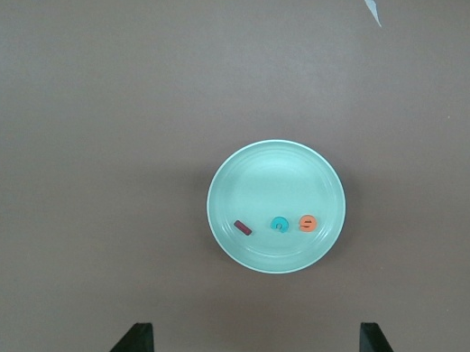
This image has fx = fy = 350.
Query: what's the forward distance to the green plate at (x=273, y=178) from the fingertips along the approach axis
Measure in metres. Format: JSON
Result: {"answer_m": 0.353}
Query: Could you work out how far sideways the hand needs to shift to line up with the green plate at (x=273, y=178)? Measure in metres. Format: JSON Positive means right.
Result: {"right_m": 0.001}
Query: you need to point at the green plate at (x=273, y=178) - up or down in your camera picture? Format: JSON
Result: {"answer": "up"}
